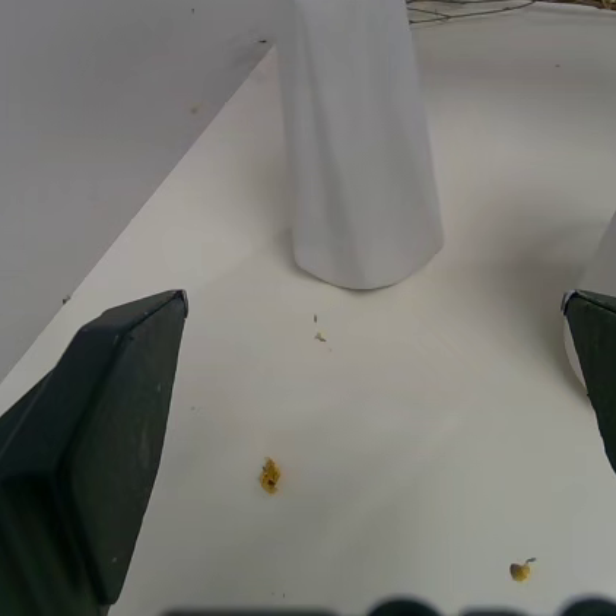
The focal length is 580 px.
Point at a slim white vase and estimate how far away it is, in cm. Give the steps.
Pixel: (365, 196)
Edge pixels: (285, 124), (422, 106)
Size in the image = sqrt((422 - 285)**2 + (124 - 106)**2) = 138 px
Actual size ~ 5.7 cm
Depth = focal length * actual size / size in the image = 580 * 5.7 / 138 = 24.0 cm
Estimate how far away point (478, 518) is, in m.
0.212
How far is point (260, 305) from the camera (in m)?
0.294
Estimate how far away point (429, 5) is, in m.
0.470
